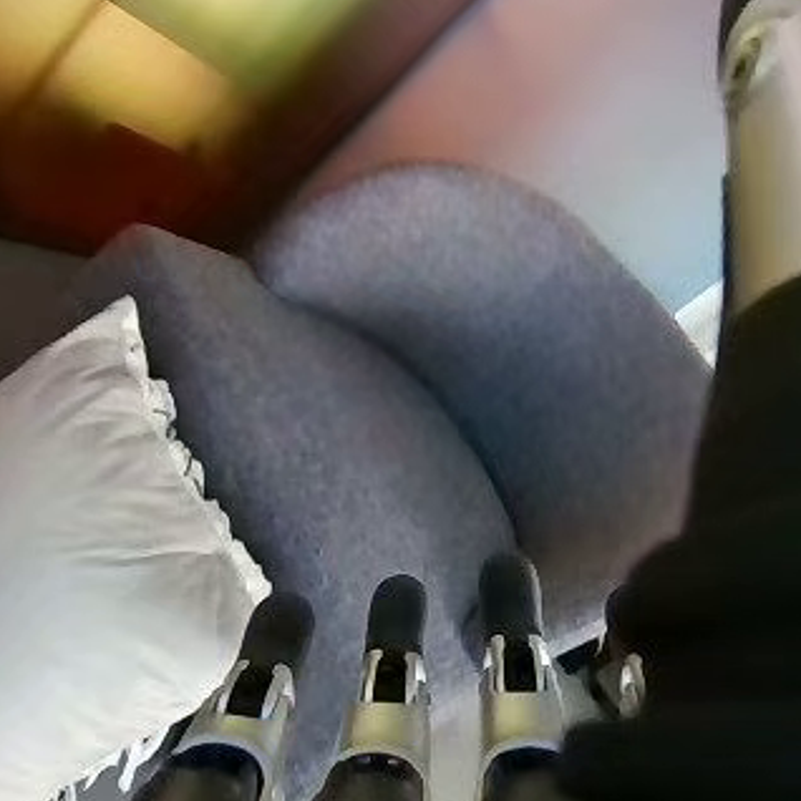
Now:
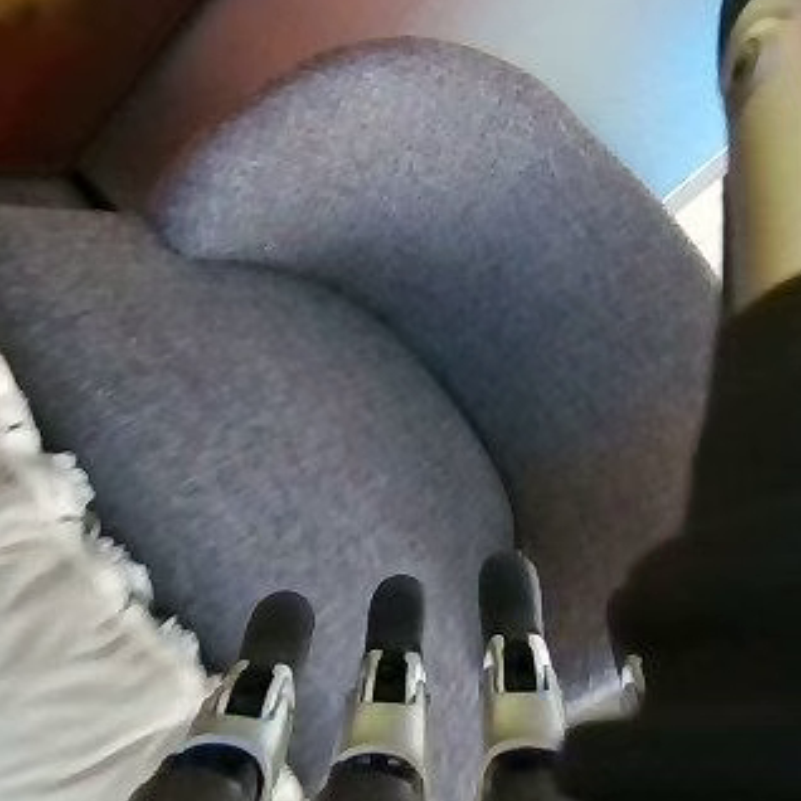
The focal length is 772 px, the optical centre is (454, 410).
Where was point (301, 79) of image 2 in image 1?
[373, 176]
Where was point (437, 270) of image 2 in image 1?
[472, 345]
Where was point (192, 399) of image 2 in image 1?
[257, 364]
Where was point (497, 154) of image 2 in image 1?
[526, 256]
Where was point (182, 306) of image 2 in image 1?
[263, 315]
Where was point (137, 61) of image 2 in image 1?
[266, 195]
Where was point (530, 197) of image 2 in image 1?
[553, 293]
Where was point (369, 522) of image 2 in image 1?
[378, 485]
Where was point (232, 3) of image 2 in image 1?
[344, 156]
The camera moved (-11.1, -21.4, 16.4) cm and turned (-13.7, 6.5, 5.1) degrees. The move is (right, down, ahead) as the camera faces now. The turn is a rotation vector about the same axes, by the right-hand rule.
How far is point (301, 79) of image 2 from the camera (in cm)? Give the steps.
In image 1: (373, 176)
Lens distortion: small
Corrected for the turn = (373, 176) rotated by (13.7, -6.5, -5.1) degrees = (236, -40)
Parallax in y = -40 - 79 = -119 px
Pixels from centre = -40 - 410 = -450 px
Depth = (focal length · move down - pixels from centre · move ahead) / parallax = (772 · (-21.4) - (-450) · 16.4) / (-119) = (-16520.8 - (-7380)) / (-119) = -9140.8 / (-119) = 76.8 cm
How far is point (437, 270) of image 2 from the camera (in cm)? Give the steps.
In image 1: (472, 345)
Lens distortion: small
Corrected for the turn = (472, 345) rotated by (13.7, -6.5, -5.1) degrees = (368, 153)
Parallax in y = 153 - 270 = -117 px
Pixels from centre = 153 - 410 = -257 px
Depth = (focal length · move down - pixels from centre · move ahead) / parallax = (772 · (-21.4) - (-257) · 16.4) / (-117) = (-16520.8 - (-4214.8)) / (-117) = -12306 / (-117) = 105.2 cm
